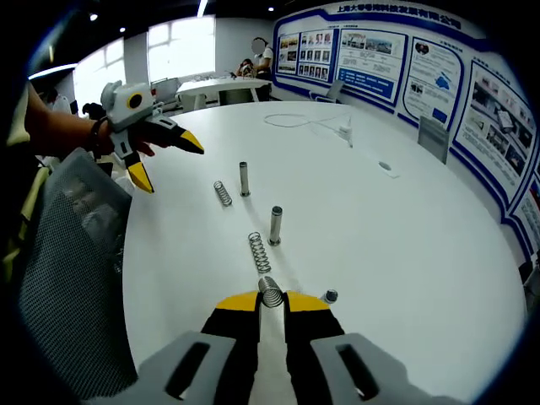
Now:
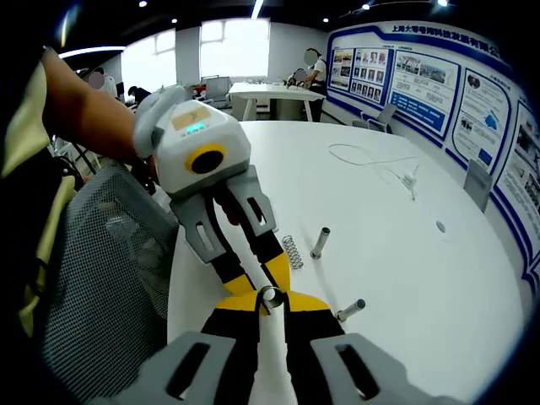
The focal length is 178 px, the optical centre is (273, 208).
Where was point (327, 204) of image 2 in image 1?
[258, 157]
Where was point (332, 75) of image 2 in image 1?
[279, 61]
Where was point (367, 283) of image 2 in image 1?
[300, 211]
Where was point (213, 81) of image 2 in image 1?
[162, 84]
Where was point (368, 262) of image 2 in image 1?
[299, 194]
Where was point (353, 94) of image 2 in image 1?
[301, 77]
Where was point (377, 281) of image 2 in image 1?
[311, 208]
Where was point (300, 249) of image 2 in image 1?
[231, 191]
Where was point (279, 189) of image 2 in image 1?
[215, 154]
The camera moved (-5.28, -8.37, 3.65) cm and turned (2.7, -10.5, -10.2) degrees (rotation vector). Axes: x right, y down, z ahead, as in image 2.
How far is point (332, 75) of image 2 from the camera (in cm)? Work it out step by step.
Match in image 1: (279, 61)
Lens distortion: too large to triangulate
Depth by eye ~ 323.6 cm
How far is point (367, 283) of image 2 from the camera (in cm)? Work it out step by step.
Match in image 1: (300, 211)
Lens distortion: too large to triangulate
Depth by eye ~ 22.1 cm
